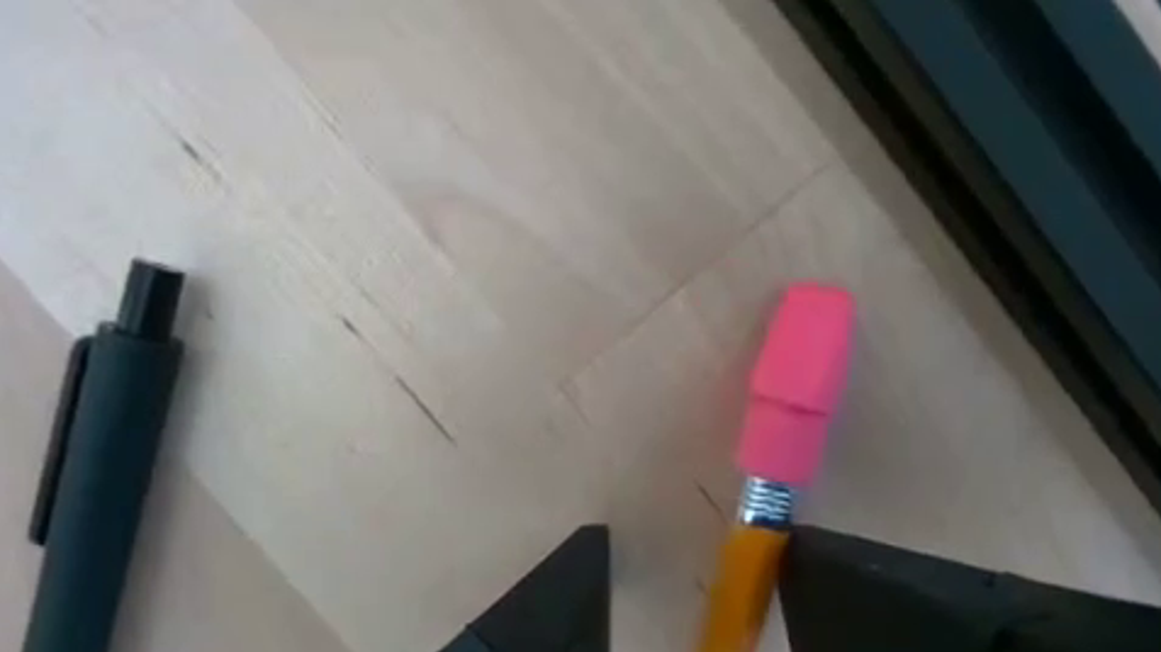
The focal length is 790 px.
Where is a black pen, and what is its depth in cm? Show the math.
Position in the image: (122, 363)
Opposite edges: (40, 484), (139, 509)
Size in pixels = sqrt((139 - 40)^2 + (509 - 484)^2) = 102 px
Actual size ≈ 1.3 cm
Depth = focal length * actual size / size in pixels = 790 * 1.3 / 102 = 10.1 cm
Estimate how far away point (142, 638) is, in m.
0.110
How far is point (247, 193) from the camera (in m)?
0.101
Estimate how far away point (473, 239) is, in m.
0.102
